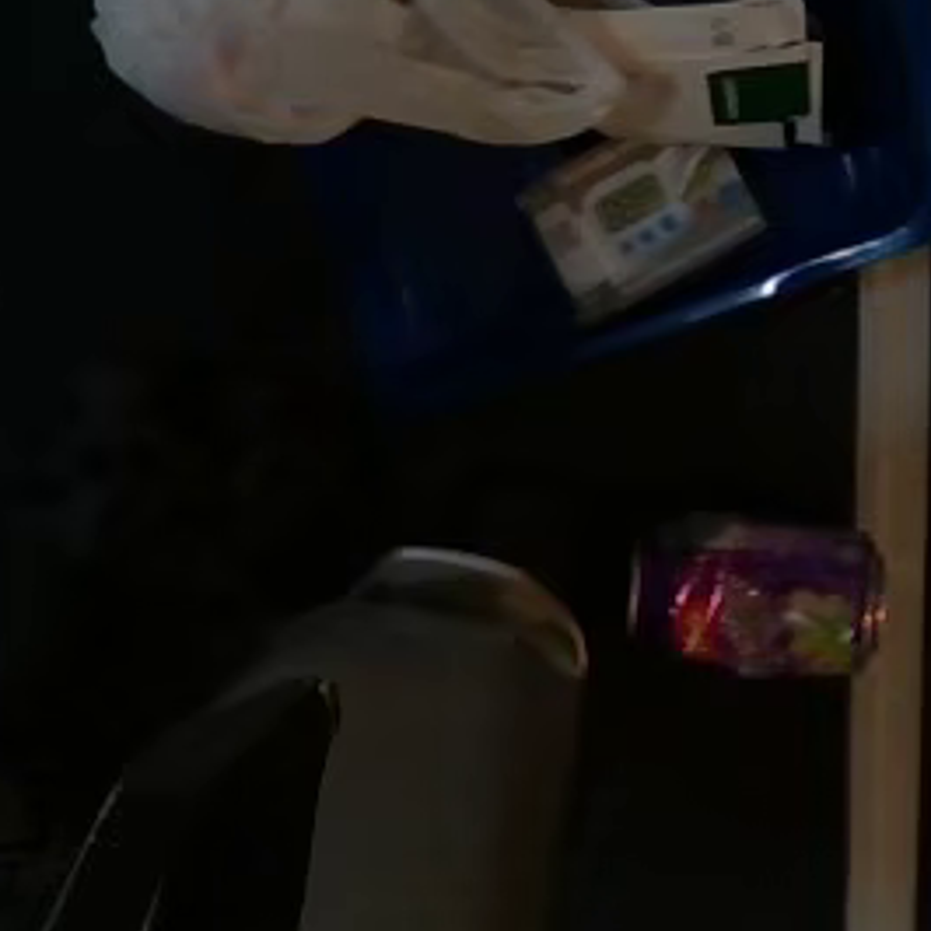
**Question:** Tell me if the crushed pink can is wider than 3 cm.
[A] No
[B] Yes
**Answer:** B

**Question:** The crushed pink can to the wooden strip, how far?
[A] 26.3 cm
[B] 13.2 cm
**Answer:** B

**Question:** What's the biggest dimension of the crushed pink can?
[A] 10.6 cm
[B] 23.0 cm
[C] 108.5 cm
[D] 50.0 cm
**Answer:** A

